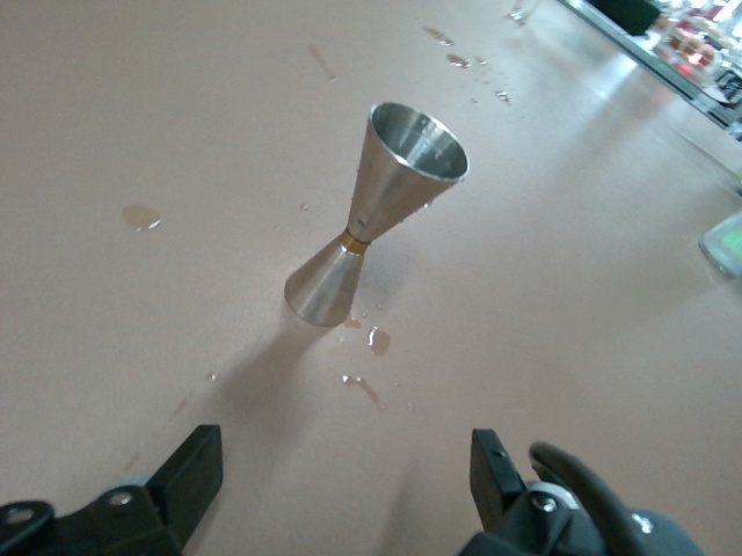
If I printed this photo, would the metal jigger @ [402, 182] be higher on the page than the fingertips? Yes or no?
Yes.
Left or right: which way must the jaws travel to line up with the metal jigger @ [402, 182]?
right
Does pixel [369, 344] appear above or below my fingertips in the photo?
Above.
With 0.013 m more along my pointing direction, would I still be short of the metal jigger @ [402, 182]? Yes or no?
Yes.
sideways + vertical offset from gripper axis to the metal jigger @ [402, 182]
Right 0.022 m and up 0.101 m.
